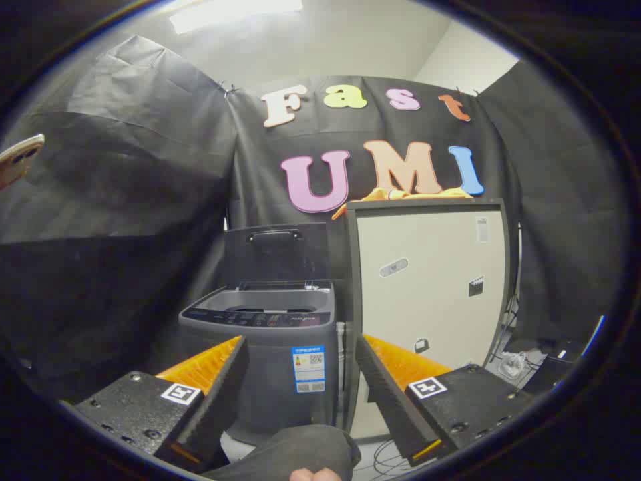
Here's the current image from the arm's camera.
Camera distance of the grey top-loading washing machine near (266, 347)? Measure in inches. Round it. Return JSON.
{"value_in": 14}
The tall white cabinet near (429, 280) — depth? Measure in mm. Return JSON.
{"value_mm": 372}
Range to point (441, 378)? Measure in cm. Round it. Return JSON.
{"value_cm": 7}
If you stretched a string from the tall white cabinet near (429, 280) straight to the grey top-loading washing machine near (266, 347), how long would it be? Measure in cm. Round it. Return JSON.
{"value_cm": 34}
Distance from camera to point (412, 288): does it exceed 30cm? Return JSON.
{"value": true}
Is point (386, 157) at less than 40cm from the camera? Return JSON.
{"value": false}
